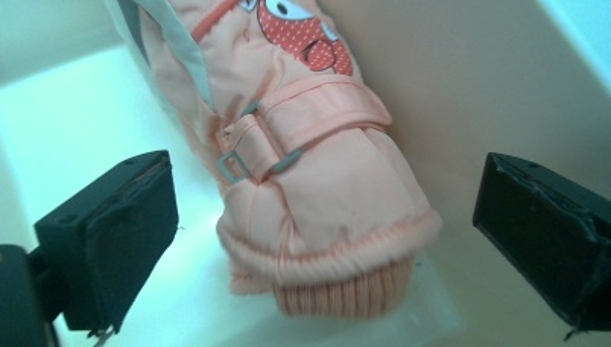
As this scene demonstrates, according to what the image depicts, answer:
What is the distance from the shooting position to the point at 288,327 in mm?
190

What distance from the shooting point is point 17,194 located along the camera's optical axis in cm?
19.6

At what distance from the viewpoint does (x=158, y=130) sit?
0.213m

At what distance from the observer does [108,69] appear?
22.2 cm

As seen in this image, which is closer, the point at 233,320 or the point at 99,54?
the point at 233,320

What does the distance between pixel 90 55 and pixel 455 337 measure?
0.296m

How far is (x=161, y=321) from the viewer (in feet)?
0.606

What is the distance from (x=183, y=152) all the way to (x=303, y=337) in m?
0.134

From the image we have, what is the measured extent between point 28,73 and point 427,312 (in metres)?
0.297

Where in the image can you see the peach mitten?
(316, 180)

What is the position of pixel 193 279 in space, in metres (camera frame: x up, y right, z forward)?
(-0.062, -0.065, 0.192)

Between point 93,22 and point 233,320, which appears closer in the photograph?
point 233,320

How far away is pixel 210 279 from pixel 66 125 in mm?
136

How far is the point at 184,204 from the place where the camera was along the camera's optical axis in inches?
7.93

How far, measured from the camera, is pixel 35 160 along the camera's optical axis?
7.95 inches

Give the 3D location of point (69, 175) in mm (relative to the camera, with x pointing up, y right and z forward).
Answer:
(-1, -146, 201)

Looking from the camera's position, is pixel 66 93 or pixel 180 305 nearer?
pixel 180 305

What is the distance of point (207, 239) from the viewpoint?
198mm
